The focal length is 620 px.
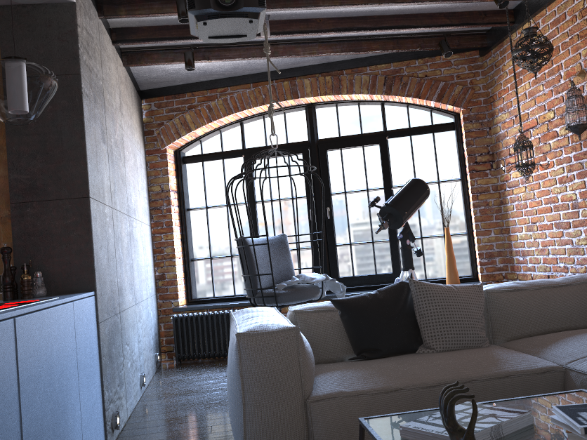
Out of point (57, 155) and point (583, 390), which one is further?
point (57, 155)

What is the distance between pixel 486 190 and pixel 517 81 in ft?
3.40

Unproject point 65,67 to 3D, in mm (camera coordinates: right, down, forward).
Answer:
(-1228, -821, 3351)

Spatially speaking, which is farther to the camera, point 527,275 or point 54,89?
point 527,275

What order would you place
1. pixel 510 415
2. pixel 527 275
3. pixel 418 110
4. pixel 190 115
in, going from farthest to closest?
pixel 418 110 > pixel 190 115 > pixel 527 275 > pixel 510 415

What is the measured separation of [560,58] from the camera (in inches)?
175

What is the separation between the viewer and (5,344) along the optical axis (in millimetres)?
1932

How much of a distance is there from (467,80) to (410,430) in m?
4.61

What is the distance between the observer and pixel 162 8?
13.5 feet

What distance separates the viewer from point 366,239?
43527mm

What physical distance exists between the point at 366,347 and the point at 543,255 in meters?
2.54

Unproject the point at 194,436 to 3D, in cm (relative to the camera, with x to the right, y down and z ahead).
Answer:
(-54, 118, 341)

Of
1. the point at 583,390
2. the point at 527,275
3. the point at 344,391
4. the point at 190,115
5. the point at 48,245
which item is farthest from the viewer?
the point at 190,115

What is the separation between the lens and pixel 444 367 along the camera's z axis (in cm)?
271

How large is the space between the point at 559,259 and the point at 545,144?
0.88 metres

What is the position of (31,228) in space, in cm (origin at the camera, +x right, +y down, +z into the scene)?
(-137, 4, 328)

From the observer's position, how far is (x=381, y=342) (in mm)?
3039

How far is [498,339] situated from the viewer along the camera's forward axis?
3.35 meters

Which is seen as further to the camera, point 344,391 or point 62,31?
point 62,31

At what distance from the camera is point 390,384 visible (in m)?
2.57

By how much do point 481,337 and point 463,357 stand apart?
0.30m

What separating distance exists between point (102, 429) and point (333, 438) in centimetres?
137

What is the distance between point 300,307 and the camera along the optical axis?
3.38 metres
